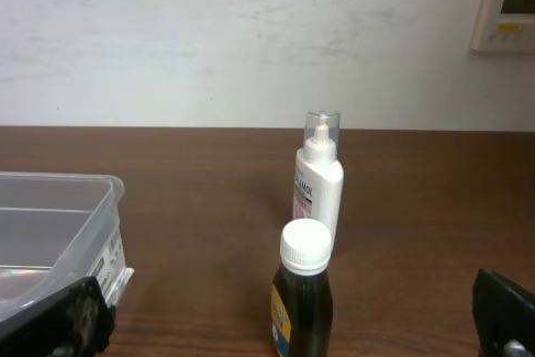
The lateral shift required before the jaws line up with the container at (24, 234) is 23.8 centimeters to the left.
Relative to the gripper, the white cap at (307, 243) is on the right.
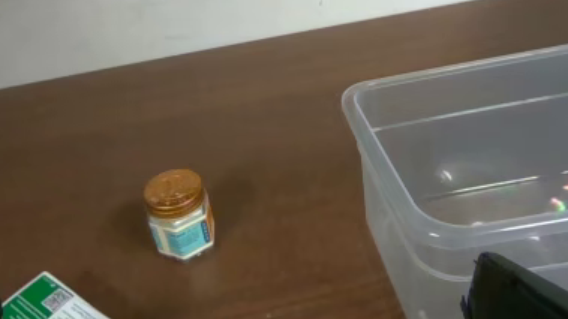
The lateral shift required before the jaws line up with the container at (174, 192) is 4.2 centimeters to the left.
